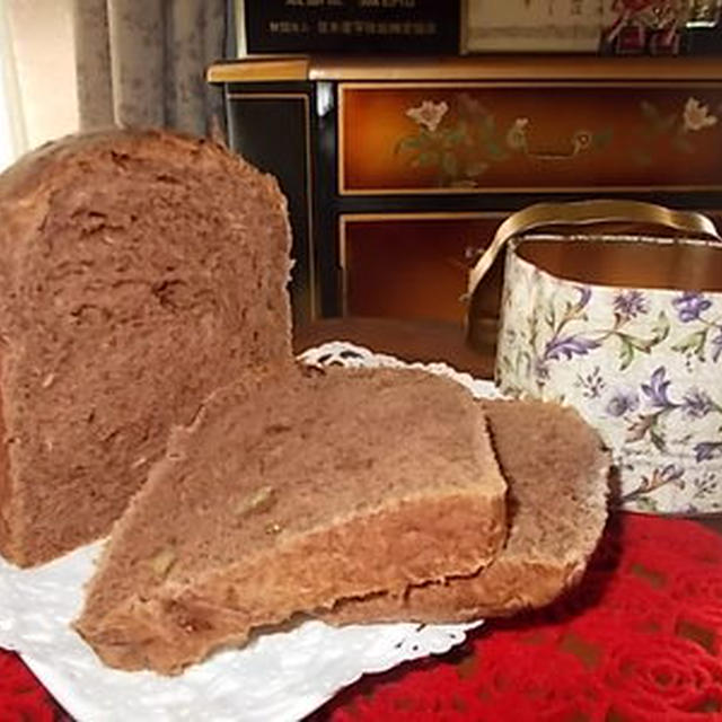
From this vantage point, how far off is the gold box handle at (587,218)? That's 83 cm.
